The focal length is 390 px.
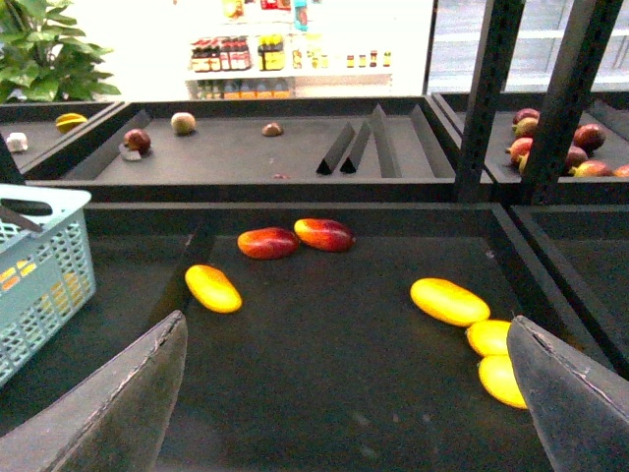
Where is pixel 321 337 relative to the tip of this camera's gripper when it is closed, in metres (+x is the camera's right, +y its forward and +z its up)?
(0.003, 0.517, -0.130)

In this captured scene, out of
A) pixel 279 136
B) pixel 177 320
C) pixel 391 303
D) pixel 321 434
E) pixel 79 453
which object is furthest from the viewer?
pixel 279 136

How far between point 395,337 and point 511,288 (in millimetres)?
250

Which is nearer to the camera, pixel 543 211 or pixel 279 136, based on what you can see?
pixel 543 211

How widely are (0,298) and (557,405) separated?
632mm

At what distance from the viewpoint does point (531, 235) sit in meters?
0.722

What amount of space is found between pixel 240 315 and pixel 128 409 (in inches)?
23.75

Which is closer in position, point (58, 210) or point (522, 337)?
point (522, 337)

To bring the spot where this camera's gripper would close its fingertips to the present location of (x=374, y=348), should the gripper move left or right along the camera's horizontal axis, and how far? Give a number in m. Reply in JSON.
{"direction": "right", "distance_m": 0.084}

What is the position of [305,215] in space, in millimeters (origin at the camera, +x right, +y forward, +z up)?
(-20, 825, 52)

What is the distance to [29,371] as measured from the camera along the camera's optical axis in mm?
560

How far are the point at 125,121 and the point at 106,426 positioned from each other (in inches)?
64.60

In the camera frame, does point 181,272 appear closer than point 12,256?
No

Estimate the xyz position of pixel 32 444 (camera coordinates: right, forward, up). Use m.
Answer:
(-0.044, 0.061, -0.032)

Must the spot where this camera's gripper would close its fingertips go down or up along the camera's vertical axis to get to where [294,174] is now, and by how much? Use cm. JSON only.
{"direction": "up", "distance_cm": 21.2}

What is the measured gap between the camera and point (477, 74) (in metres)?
0.702

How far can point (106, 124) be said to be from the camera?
1.379m

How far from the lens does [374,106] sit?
60.43 inches

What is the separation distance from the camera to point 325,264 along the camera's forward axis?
769 mm

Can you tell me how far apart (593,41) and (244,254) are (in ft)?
2.370

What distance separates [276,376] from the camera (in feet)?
1.844

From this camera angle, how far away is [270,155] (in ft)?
4.056

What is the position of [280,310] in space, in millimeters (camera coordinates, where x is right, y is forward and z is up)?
(-58, 668, -118)

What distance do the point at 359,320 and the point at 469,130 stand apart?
426 millimetres

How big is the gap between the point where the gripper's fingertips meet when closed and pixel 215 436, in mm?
468

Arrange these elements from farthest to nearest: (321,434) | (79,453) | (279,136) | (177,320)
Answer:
(279,136), (321,434), (177,320), (79,453)

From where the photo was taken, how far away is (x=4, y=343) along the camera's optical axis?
1.739 feet
